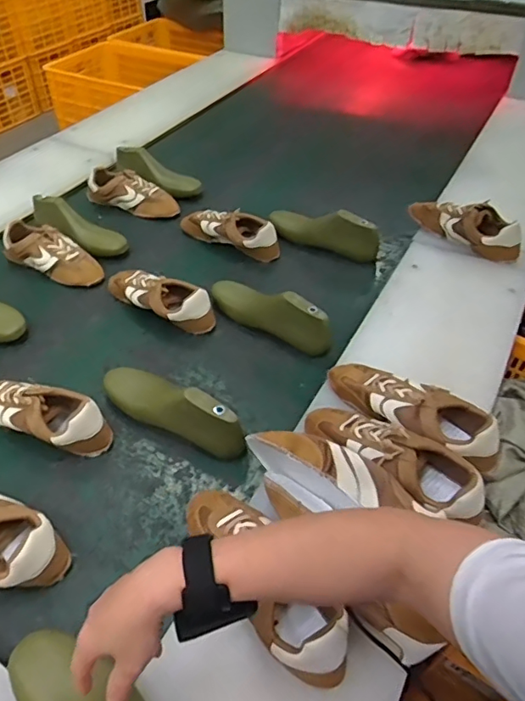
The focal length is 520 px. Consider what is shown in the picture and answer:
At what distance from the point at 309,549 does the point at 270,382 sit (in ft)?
1.780

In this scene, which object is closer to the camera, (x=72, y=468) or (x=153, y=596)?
(x=153, y=596)

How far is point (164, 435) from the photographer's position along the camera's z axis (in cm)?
82.0

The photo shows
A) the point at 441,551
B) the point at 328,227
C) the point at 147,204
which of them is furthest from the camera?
the point at 147,204

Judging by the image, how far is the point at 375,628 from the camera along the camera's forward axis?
53.1cm

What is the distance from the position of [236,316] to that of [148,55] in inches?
70.99

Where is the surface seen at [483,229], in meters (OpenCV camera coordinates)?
(0.449, -0.248, 1.086)

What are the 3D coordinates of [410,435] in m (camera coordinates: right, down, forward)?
(0.192, 0.111, 0.693)

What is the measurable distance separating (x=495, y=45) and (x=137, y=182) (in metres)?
1.315

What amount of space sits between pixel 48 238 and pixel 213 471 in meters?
0.629

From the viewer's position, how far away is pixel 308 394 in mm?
892

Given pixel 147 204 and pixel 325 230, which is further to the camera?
pixel 147 204

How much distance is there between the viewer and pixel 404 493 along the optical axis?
2.008 ft

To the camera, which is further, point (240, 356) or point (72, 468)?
point (240, 356)

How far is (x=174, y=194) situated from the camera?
1341 mm

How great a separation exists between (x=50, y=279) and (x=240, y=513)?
71.1 centimetres

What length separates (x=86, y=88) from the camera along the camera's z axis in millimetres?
1926

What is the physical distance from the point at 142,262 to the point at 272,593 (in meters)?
0.994

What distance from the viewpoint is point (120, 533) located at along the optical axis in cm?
70.0

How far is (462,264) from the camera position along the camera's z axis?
105.8 centimetres

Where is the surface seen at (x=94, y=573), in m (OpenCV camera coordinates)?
(-0.217, 0.287, 0.664)

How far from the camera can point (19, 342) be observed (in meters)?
0.956

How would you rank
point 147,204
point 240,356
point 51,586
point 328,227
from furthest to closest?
point 147,204, point 328,227, point 240,356, point 51,586
